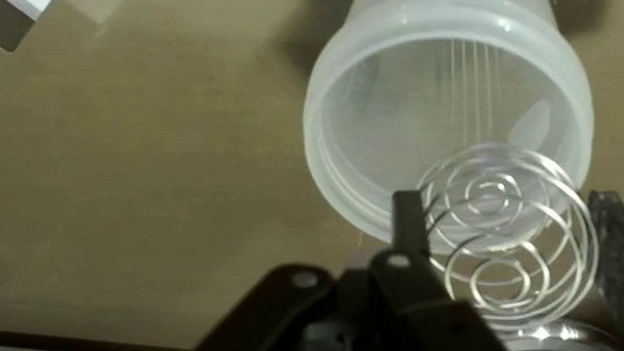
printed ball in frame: Nope
point column 464, row 201 observed depth: 8.1 inches
